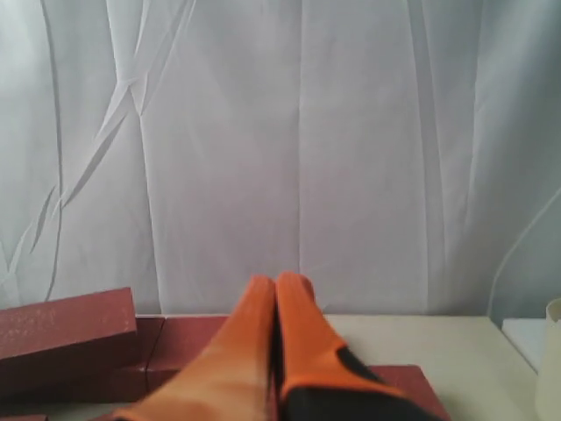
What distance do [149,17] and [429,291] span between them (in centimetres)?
62.7

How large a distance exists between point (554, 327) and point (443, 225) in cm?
23.7

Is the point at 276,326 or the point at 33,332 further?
the point at 33,332

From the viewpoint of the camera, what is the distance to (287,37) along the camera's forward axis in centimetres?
63.4

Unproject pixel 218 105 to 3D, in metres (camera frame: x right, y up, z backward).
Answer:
(-0.093, 0.132, -0.662)

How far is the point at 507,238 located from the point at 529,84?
0.246 m

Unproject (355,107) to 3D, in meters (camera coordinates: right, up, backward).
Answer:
(0.116, 0.129, -0.661)

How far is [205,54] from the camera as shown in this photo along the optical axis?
642mm

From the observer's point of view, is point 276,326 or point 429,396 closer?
point 276,326

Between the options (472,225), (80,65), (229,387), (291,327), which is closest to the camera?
(229,387)

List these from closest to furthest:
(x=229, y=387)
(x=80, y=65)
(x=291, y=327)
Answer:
(x=229, y=387), (x=291, y=327), (x=80, y=65)

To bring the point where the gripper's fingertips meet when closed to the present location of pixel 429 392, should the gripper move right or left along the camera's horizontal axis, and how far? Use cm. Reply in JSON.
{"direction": "right", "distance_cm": 17.7}

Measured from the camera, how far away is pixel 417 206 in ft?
2.314

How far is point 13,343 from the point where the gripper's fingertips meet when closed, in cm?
53.1

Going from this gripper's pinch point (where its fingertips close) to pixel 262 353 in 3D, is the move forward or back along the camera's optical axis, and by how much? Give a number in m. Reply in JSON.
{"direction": "back", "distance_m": 0.042}

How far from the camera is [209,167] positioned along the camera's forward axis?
68.9cm

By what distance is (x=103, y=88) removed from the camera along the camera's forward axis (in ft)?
2.153

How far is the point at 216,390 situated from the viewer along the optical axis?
6.6 centimetres

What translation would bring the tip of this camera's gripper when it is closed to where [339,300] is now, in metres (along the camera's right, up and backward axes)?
(0.106, -0.157, -0.634)

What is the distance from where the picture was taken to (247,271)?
0.739 meters

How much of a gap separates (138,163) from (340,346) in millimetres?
654

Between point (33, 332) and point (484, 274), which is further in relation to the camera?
point (484, 274)

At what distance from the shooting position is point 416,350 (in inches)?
26.10

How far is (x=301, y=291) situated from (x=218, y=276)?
66.0cm

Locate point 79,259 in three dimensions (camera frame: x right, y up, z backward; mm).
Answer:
(-338, -113, -735)

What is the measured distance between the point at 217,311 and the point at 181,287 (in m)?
0.078

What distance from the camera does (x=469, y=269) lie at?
2.418 ft
